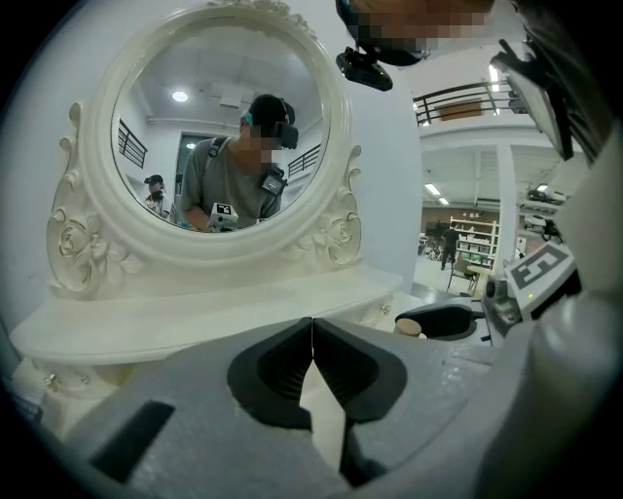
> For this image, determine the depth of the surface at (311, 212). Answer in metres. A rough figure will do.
0.28 metres
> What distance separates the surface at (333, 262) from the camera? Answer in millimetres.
346 millimetres
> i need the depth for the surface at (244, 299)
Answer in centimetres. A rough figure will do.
21 centimetres
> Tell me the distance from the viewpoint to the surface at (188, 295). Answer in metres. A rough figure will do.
0.19 metres
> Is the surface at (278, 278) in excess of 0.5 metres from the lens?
no
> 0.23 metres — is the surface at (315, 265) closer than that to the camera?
no
